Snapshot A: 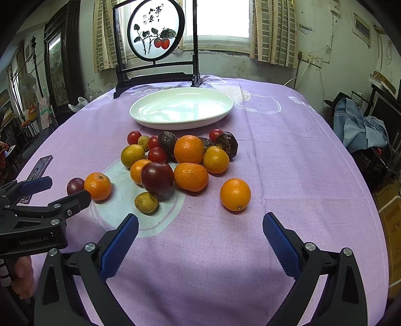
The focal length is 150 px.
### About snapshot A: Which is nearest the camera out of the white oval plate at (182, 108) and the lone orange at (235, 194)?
lone orange

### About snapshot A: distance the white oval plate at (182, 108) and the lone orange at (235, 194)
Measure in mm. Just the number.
304

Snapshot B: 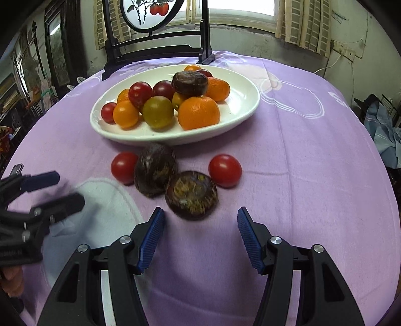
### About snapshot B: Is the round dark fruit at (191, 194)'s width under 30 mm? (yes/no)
no

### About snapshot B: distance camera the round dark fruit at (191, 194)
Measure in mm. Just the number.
115

